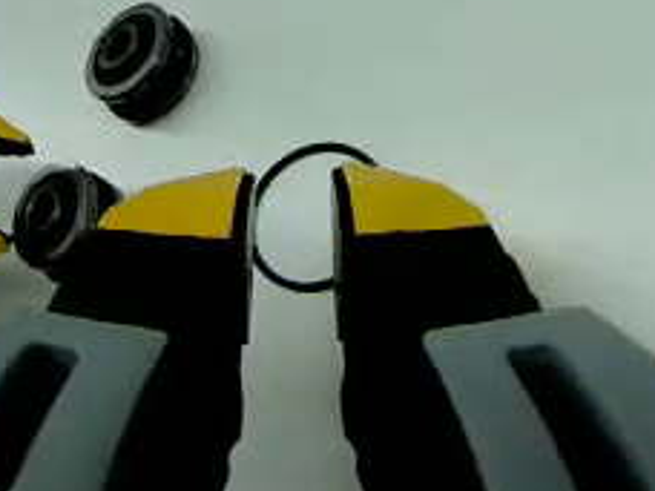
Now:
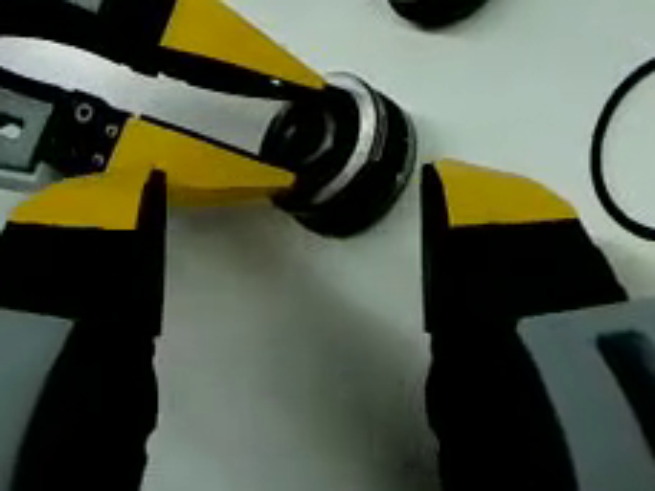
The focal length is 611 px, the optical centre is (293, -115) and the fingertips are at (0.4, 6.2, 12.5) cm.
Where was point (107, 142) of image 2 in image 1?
out of view
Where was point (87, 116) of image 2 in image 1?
out of view
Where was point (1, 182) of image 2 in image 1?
out of view
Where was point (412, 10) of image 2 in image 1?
[120, 109]
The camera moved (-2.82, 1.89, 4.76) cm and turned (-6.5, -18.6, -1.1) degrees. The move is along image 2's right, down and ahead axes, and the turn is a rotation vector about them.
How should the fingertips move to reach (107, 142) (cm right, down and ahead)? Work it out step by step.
Same point in image 1: out of view, so can't triangulate
Estimated depth ≈ 14.1 cm
Right of the camera ≈ -4.7 cm
Down from the camera ≈ 6.6 cm
Offset = (right, down, depth) - fingertips = (-4.7, 6.6, 14.1) - (0.4, 6.2, 12.5) = (-5.1, 0.4, 1.6) cm
Is that point where the fingertips would close? no
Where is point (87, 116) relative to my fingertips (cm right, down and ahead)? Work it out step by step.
Same point in image 1: out of view, so can't triangulate
Estimated depth ≈ 14.9 cm
Right of the camera ≈ -5.5 cm
Down from the camera ≈ 6.2 cm
Offset = (right, down, depth) - fingertips = (-5.5, 6.2, 14.9) - (0.4, 6.2, 12.5) = (-5.9, 0.0, 2.4) cm
Is that point where the fingertips would close? no
